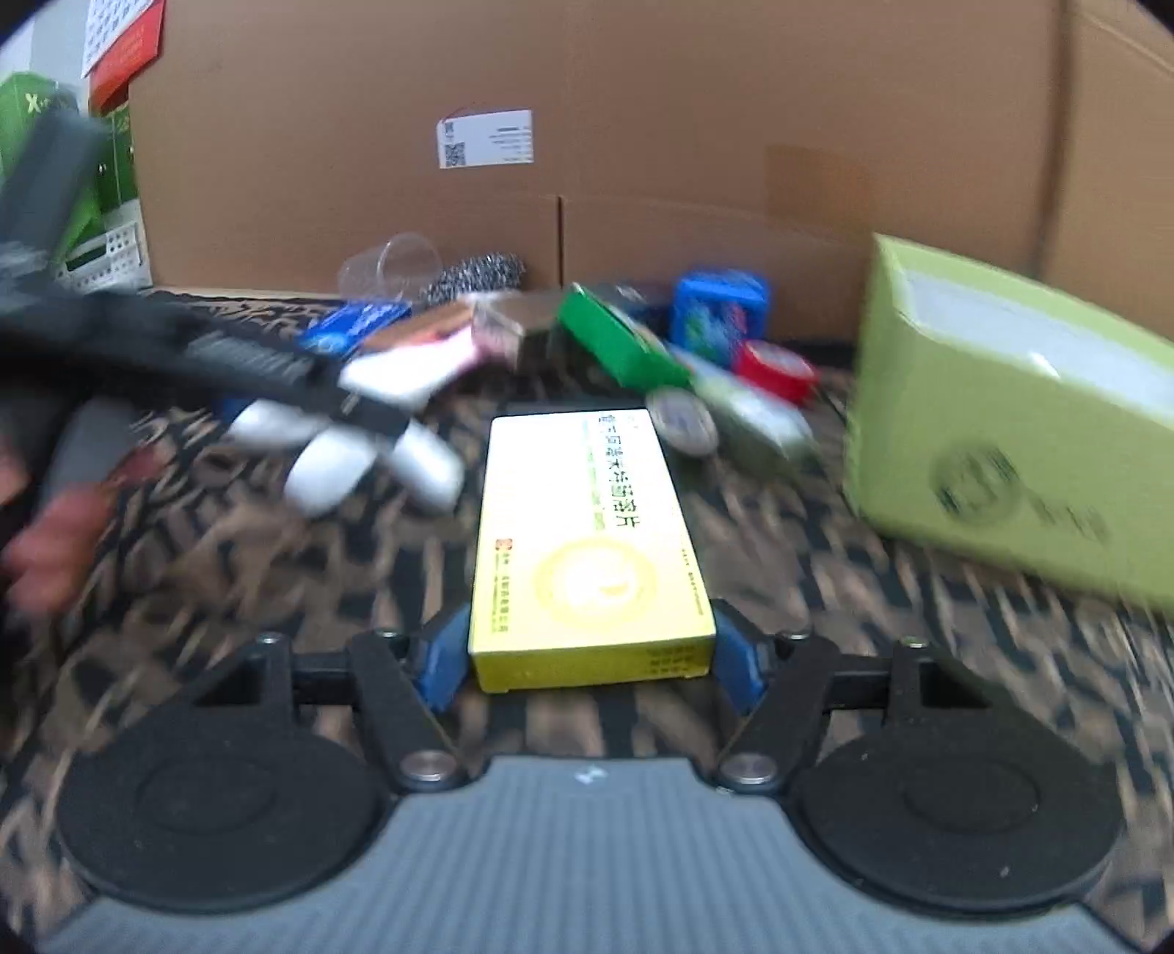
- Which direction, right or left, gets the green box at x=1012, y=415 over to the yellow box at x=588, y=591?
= left
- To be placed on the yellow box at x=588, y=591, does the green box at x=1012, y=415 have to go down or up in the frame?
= down
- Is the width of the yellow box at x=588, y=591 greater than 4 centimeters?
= yes
